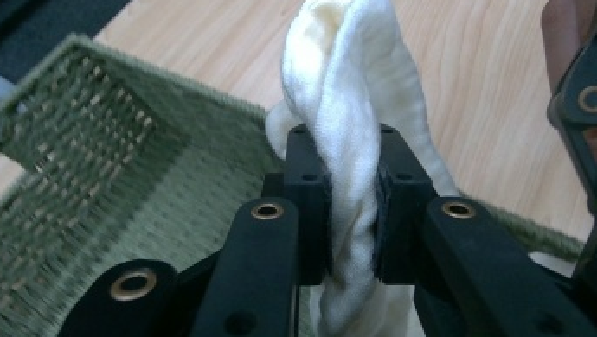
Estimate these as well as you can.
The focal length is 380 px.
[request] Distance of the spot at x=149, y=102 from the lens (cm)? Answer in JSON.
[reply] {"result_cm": 29.1}
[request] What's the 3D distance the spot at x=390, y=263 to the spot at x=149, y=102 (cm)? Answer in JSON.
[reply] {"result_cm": 25.5}
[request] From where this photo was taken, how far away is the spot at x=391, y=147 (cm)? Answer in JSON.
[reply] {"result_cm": 9.6}
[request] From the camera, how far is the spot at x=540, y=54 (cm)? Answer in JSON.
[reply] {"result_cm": 32.7}
